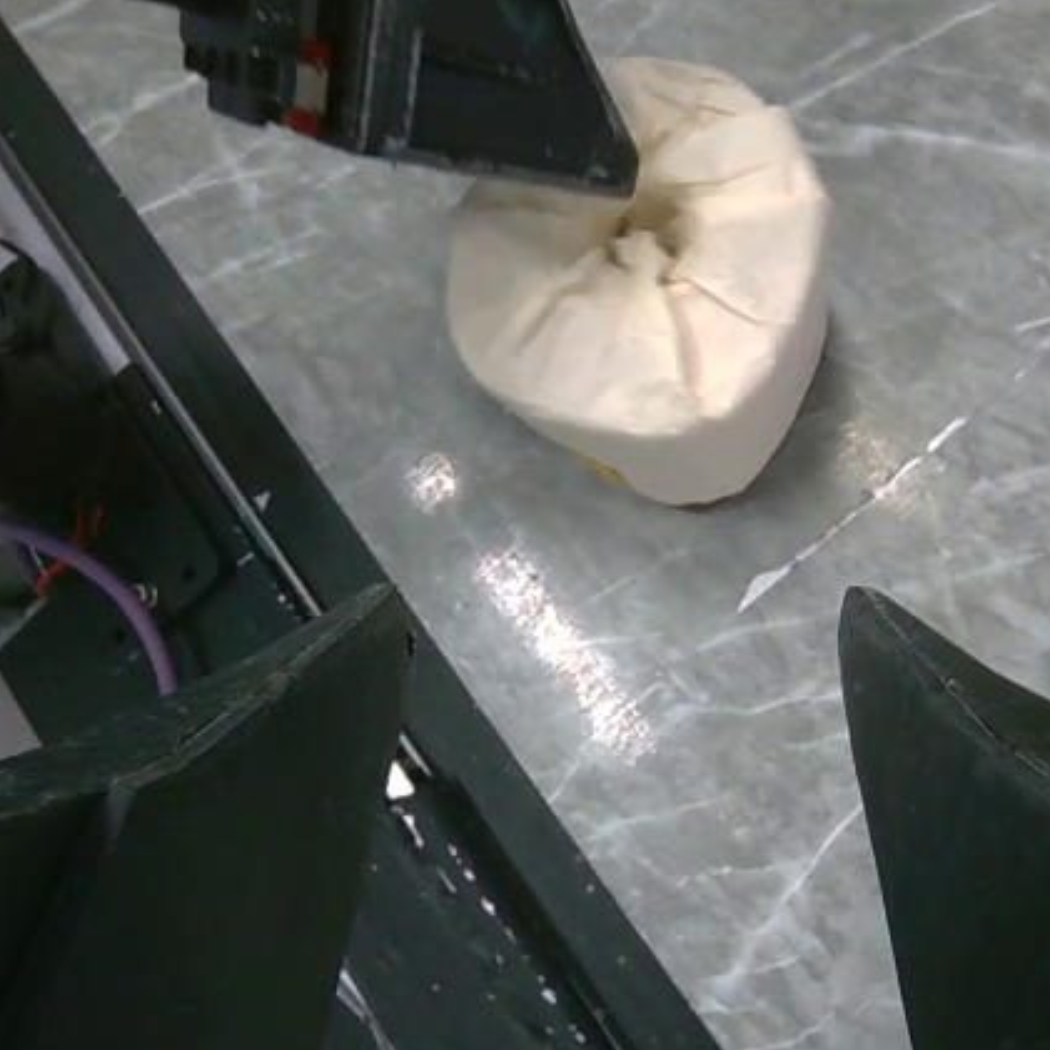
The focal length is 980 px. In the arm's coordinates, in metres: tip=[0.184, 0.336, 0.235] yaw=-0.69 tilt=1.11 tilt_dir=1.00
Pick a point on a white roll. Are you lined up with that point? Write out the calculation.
White roll: at (649, 327)
Going straight down, the gripper lands at: (787, 673)
Error right in the picture: about -0.022 m
Error up in the picture: about 0.089 m
Picture right, in the arm's axes = (cos(yaw), sin(yaw)) = (cos(-0.69), sin(-0.69)) = (0.771, -0.637)
Picture up, in the arm's axes = (-sin(yaw), cos(yaw)) = (0.637, 0.771)
Move = error right * picture right + error up * picture up = -0.022 * (0.771, -0.637) + 0.089 * (0.637, 0.771) = (0.040, 0.083) m
New position = tip + move = (0.184, 0.336) + (0.040, 0.083) = (0.224, 0.419) m
Distance to move = sqrt(0.040^2 + 0.083^2) = 0.092 m
Lined up (within 0.02 m)? 0.092 >= 0.02, so no
